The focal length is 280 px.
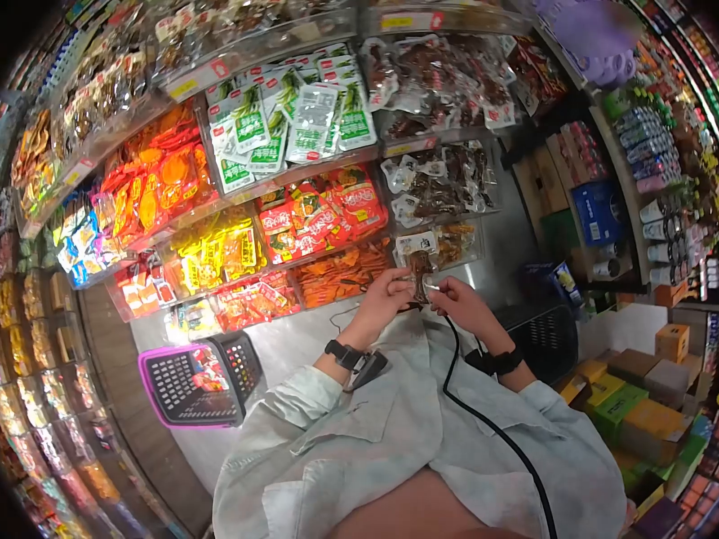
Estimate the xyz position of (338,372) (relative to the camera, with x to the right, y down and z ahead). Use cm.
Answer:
(-3.5, 16.5, 42.3)

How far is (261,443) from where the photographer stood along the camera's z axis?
0.287 metres

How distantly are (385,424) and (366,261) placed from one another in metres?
0.590

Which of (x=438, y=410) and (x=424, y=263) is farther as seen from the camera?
(x=424, y=263)

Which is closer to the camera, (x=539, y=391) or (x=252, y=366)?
(x=539, y=391)

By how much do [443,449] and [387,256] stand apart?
0.670m

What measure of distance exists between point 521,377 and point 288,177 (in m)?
0.532

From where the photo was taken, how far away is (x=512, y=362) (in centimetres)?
38.3

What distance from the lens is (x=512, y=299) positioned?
138.3cm

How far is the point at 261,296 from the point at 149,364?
2.855 ft

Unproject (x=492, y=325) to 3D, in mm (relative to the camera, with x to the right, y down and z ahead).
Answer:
(225, 94, 422)

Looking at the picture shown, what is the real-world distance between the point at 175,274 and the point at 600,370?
215.5 centimetres

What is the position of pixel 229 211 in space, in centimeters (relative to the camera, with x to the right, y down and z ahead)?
(-33.4, -14.8, 64.5)

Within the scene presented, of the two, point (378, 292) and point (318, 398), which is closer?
point (318, 398)

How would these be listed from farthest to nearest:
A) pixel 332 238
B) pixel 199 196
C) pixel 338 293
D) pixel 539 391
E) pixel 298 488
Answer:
pixel 338 293 → pixel 332 238 → pixel 199 196 → pixel 539 391 → pixel 298 488

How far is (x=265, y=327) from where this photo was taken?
4.835 ft

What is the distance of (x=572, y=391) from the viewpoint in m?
1.090

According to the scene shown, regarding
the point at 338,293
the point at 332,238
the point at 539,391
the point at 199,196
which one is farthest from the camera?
the point at 338,293

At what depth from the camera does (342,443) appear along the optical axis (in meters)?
0.260

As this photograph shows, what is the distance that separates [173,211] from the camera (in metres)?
0.449

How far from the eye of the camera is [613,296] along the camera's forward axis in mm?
1067

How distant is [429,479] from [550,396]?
305 mm

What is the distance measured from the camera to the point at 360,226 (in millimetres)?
640
